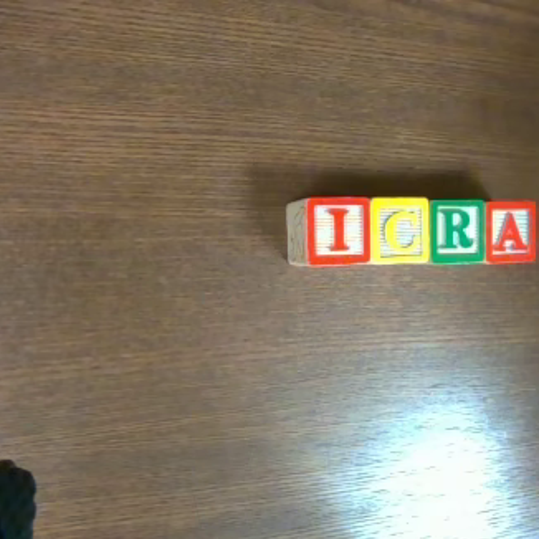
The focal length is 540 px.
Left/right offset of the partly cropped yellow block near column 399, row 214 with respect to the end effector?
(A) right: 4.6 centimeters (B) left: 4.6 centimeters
A
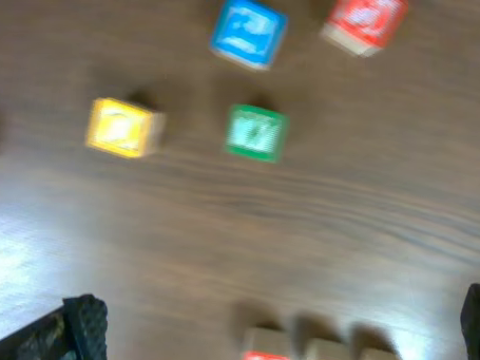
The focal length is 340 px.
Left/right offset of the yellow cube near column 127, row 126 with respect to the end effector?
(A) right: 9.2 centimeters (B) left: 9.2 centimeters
B
